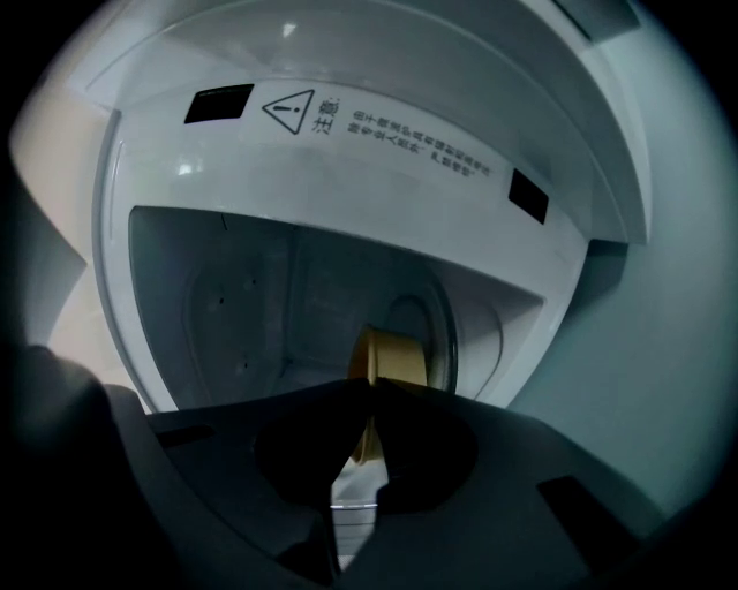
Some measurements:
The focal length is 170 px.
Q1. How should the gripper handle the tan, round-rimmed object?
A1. Grip it gently and keep it steady so it isn't crushed or tipped.

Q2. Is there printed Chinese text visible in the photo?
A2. Yes, there is.

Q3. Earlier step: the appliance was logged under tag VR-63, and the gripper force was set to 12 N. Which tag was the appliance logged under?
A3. VR-63

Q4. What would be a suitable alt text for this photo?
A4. A wrist-camera view of a gripper holding a tan object at the opening of a white appliance.

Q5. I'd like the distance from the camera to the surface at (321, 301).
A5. 12.5in, roughly.

